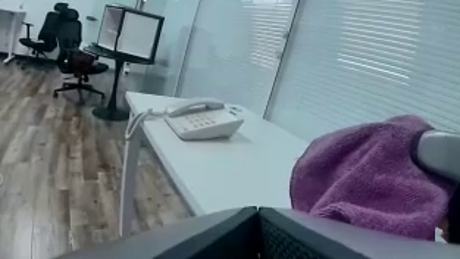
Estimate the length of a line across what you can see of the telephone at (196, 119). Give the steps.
True size ≈ 21.3 cm
Edges: (166, 122), (237, 116)
Size in pixels = √((237 − 166)² + (122 − 116)²) = 71 px
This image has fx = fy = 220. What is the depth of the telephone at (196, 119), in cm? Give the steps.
Depth = focal length × true size / size in pixels = 220 × 21.3 / 71 = 66.0 cm
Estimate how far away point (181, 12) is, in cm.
209.7
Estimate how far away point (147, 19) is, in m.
1.932
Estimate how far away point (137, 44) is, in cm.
195.3
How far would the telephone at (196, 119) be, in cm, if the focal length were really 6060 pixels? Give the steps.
Depth = focal length × true size / size in pixels = 6060 × 21.3 / 71 = 1818.0 cm
